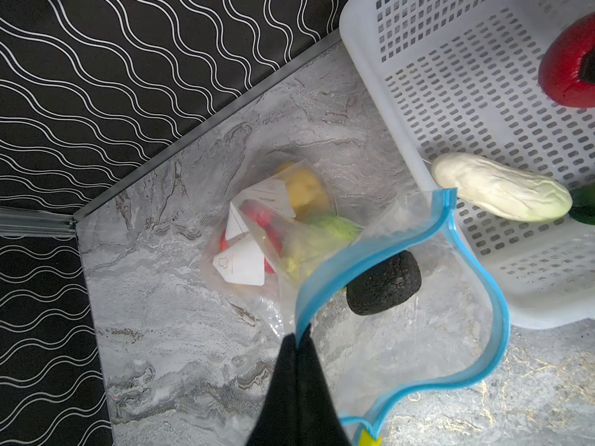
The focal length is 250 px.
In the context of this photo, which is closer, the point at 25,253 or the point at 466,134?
the point at 466,134

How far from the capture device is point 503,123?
0.975 feet

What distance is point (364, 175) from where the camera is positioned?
34.7cm

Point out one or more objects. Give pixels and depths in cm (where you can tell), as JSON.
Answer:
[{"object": "blue zipper", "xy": [339, 266]}, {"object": "clear zip-top bag", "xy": [394, 348]}, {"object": "yellow slider", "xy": [367, 438]}, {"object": "white long vegetable", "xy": [502, 187], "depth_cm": 25.1}]

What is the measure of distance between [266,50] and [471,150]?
0.335m

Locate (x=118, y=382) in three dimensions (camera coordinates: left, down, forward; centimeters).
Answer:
(30.2, 25.1, 44.1)

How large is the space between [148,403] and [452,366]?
0.451m

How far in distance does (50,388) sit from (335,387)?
0.480 meters

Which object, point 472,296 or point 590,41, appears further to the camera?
point 472,296

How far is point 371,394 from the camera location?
12.69 inches

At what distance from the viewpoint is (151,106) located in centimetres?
40.2

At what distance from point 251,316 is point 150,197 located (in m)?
0.276

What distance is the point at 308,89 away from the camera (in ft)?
1.263

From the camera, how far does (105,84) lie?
346 millimetres

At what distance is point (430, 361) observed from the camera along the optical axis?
0.306 metres

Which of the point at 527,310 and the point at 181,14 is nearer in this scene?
the point at 527,310

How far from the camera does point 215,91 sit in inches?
16.77

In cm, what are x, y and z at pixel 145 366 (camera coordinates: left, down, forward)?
(25.0, 21.9, 42.8)
